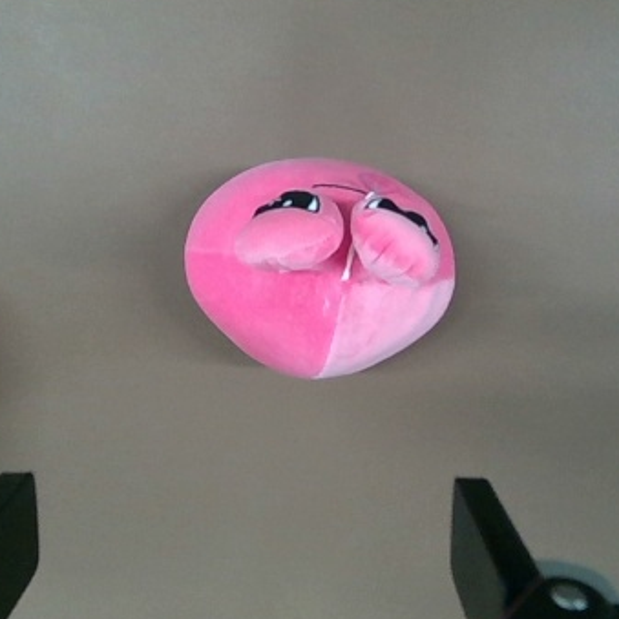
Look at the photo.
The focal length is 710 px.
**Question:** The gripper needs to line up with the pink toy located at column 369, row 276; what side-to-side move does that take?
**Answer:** 5.5 cm to the right

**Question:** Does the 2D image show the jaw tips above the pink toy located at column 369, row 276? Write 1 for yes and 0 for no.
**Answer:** 0

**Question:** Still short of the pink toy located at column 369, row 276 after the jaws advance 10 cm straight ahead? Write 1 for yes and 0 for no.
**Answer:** 1

